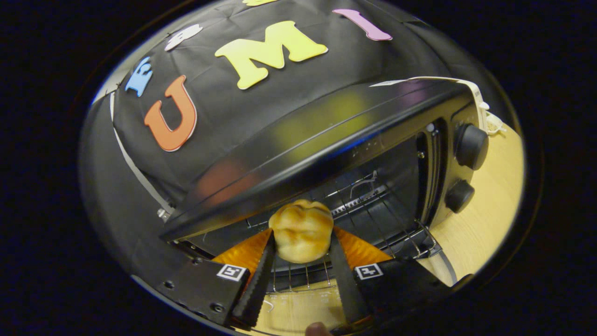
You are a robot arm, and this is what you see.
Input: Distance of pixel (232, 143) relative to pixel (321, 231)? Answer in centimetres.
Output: As the crow flies, pixel (321, 231) to pixel (232, 143) is 43.4 cm.
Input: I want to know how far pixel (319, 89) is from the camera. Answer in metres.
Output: Seen from the camera, pixel (319, 89) lies at a depth of 0.396 m.
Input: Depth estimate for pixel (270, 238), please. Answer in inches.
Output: The depth of pixel (270, 238) is 4.7 in.
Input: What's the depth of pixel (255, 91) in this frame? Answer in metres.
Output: The z-distance from the camera to pixel (255, 91) is 0.388 m.
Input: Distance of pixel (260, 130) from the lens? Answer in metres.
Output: The range from the camera to pixel (260, 130) is 0.432 m.
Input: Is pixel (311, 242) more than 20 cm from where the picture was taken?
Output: No
